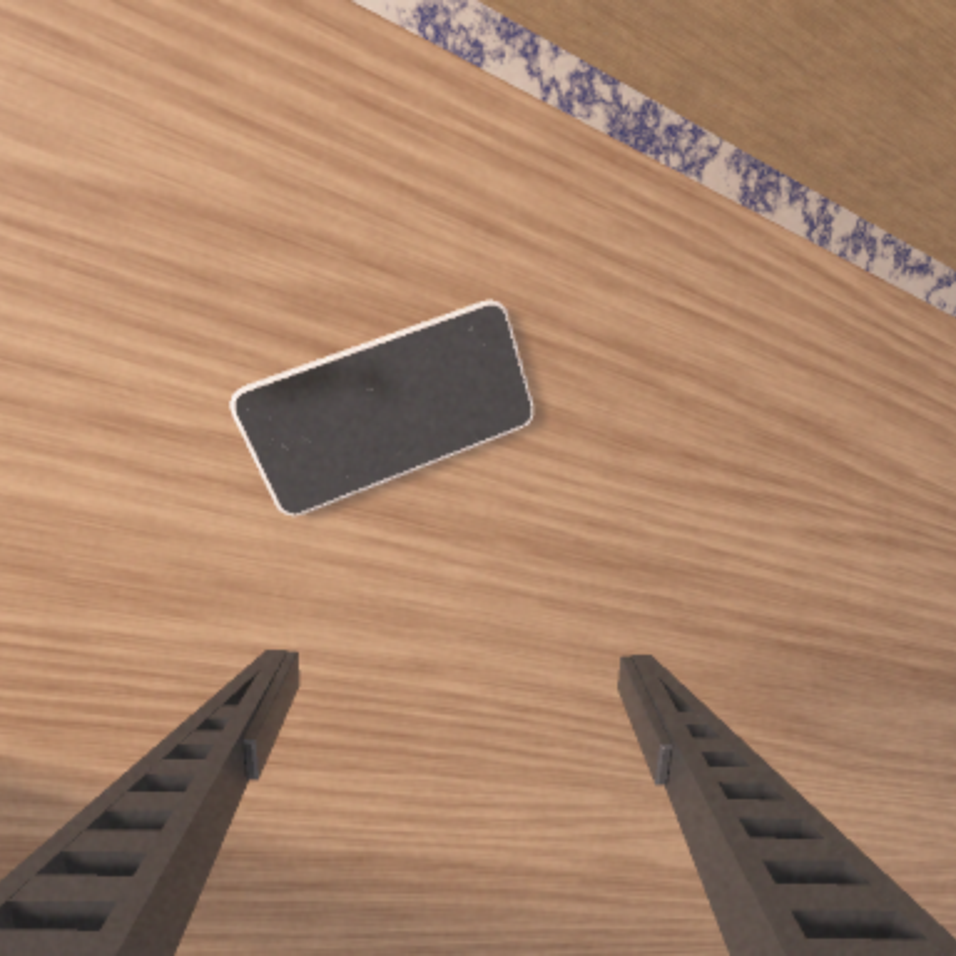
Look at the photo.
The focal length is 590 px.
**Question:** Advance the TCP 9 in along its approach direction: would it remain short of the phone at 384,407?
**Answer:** No

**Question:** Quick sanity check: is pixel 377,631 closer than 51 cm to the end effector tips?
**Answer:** Yes

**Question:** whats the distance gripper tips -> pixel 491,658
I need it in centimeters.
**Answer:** 24.9 cm

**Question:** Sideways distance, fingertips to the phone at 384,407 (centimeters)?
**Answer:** Left by 3.9 cm

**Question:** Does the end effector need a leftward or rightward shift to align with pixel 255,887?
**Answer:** Left

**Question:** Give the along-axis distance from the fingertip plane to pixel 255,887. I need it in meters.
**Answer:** 0.173 m

